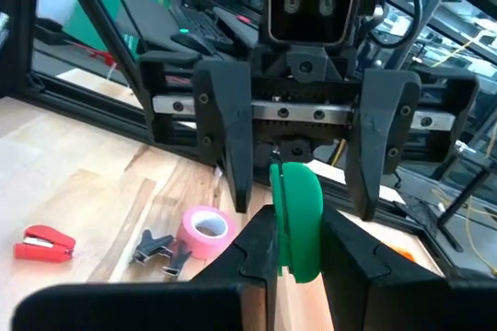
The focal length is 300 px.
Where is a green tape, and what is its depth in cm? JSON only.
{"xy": [295, 221], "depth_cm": 9.2}
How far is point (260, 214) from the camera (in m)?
0.096
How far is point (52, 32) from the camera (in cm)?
269.5
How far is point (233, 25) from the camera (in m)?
1.089
